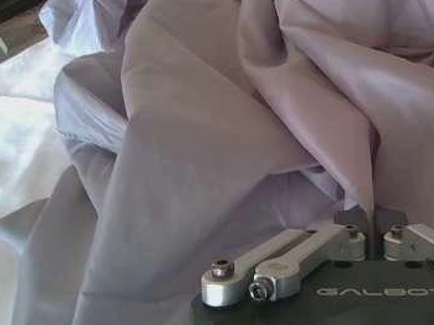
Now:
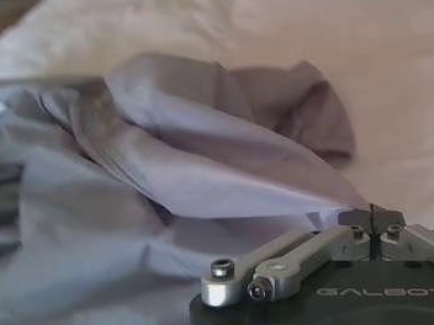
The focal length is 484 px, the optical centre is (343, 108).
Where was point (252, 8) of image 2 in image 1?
out of view
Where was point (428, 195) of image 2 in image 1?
out of view
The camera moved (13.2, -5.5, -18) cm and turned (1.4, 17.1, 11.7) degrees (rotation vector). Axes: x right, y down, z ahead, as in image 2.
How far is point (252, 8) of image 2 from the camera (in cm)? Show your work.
Match in image 1: out of view, so can't triangulate
Depth: about 83.7 cm
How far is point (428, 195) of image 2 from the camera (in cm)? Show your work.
Match in image 1: out of view, so can't triangulate
Depth: about 44.6 cm
